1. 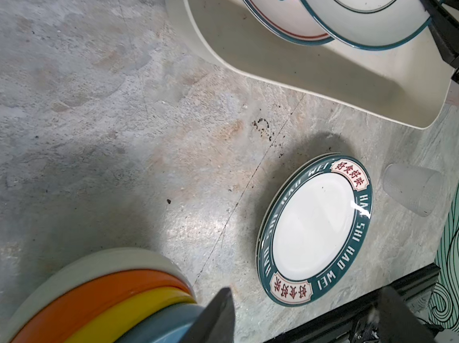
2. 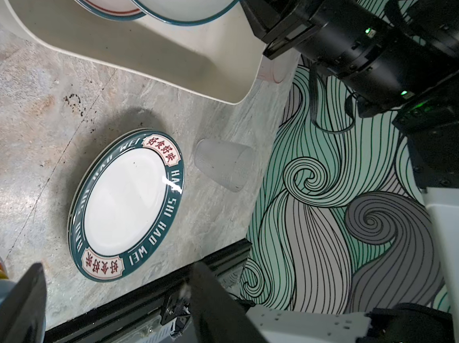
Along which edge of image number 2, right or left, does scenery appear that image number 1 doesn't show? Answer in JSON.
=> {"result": "right"}
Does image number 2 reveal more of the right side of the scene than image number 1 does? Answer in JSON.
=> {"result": "yes"}
